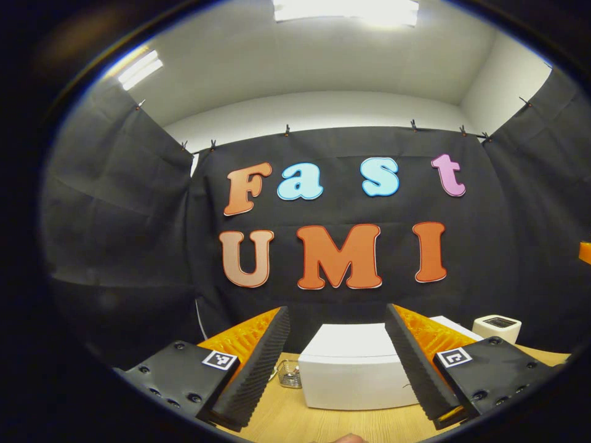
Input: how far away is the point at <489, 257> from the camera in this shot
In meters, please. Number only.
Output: 0.533
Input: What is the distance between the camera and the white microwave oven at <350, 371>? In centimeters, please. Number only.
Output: 29.5
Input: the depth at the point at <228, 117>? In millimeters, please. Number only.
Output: 2021
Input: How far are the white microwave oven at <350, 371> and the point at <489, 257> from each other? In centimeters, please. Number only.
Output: 79.6
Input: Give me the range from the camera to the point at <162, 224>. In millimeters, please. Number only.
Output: 867
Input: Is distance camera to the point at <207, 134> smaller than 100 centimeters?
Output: Nope
